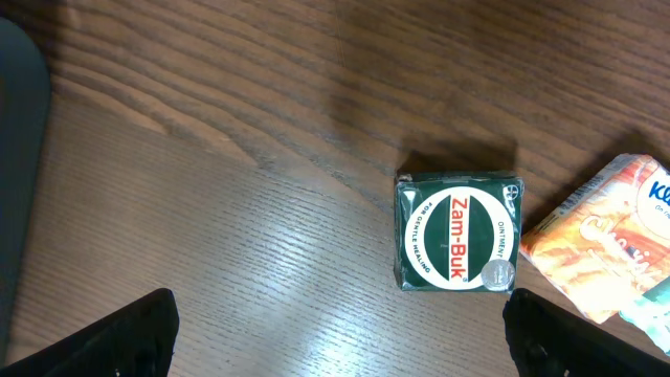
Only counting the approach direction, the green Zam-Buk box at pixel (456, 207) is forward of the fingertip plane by 3.1 in.
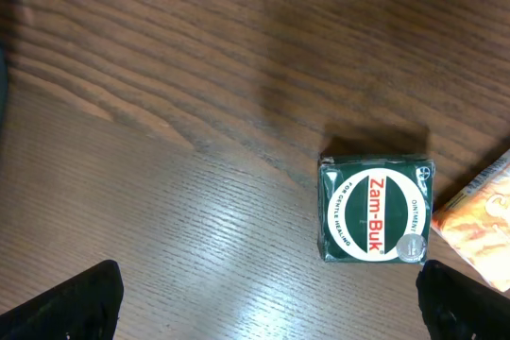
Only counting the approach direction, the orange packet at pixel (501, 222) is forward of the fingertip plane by 2.6 in.
